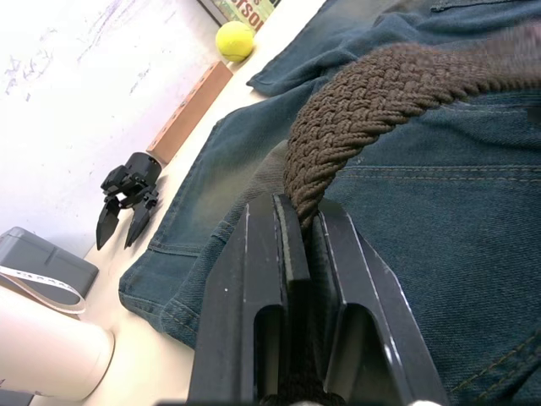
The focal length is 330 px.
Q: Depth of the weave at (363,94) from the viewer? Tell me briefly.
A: Roughly 8 cm from the viewpoint.
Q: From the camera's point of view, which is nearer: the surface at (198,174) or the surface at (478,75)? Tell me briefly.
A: It looks like the surface at (478,75) is nearer.
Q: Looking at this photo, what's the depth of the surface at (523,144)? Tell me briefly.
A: Its depth is about 17 cm.
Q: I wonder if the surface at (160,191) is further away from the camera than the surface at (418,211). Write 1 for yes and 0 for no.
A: 1
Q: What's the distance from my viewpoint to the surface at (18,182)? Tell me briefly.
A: About 48 cm.
